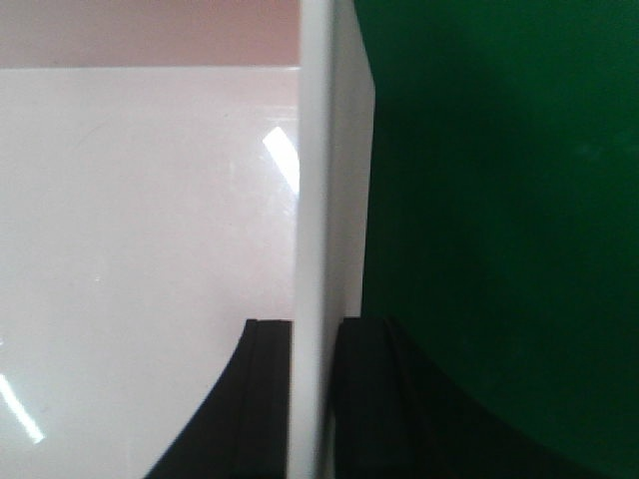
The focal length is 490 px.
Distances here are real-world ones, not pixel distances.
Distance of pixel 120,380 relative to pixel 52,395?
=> 2.9 centimeters
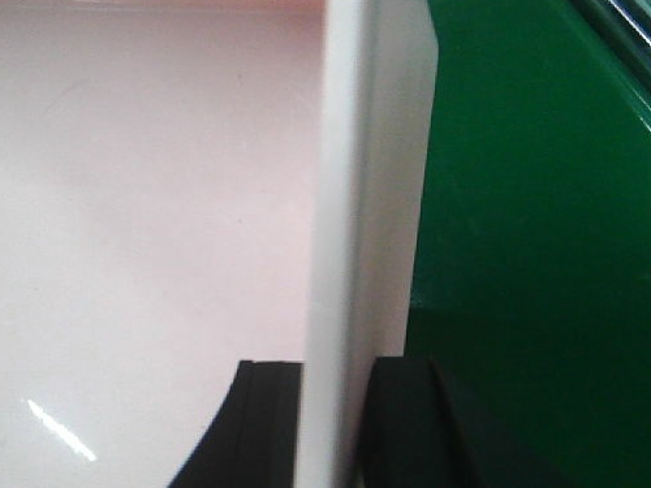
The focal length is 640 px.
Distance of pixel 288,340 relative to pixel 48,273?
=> 7.5 centimeters
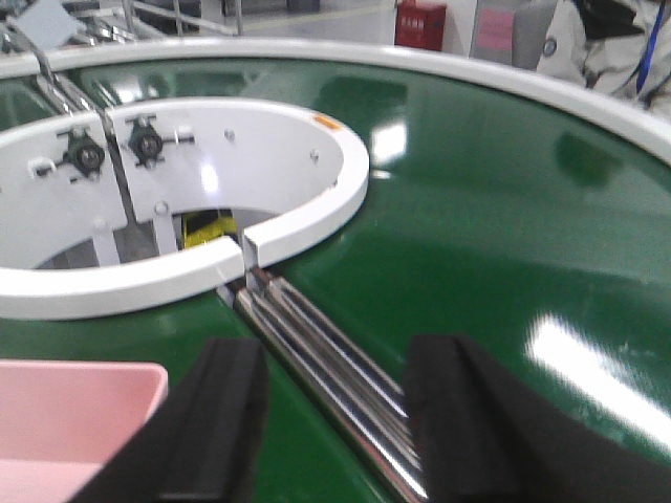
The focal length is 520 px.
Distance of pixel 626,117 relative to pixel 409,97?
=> 43.3 centimeters
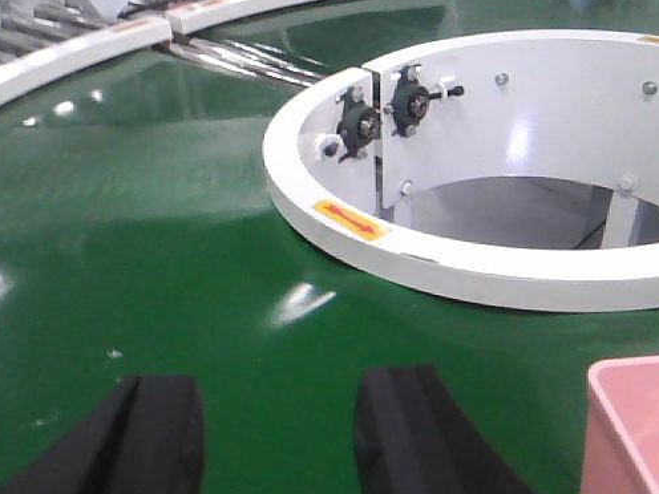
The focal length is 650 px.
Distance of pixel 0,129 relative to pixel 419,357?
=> 74.6 centimeters
